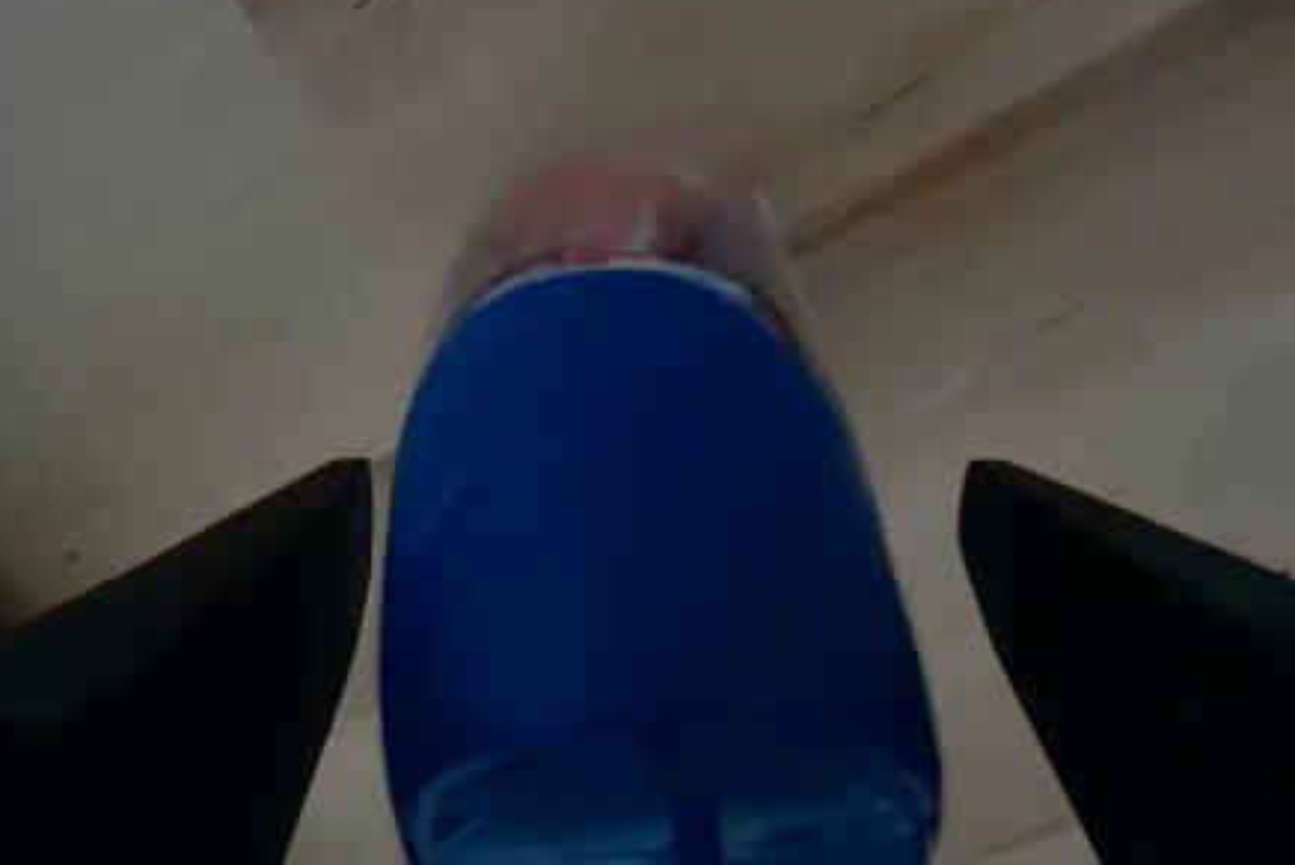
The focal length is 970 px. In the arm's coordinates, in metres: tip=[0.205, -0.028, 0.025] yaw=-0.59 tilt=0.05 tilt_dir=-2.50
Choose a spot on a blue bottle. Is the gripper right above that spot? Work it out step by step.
Blue bottle: at (654, 702)
Spot straight below the gripper: (680, 507)
Offset right in the image ≈ -0.004 m
Offset up in the image ≈ 0.008 m, ignoring height (the point only appears below the landing spot because of the viewpoint)
Image right, in the arm's axes = (cos(yaw), sin(yaw)) = (cos(-0.59), sin(-0.59)) = (0.831, -0.556)
Image up, in the arm's axes = (-sin(yaw), cos(yaw)) = (0.556, 0.831)
Move = offset right × image right + offset up × image up = -0.004 × (0.831, -0.556) + 0.008 × (0.556, 0.831) = (0.001, 0.009) m
New position = tip + move = (0.205, -0.028) + (0.001, 0.009) = (0.206, -0.019) m
Distance to move = √(0.001² + 0.009²) = 0.009 m
Lined up (within 0.02 m)? 0.009 < 0.02, so yes
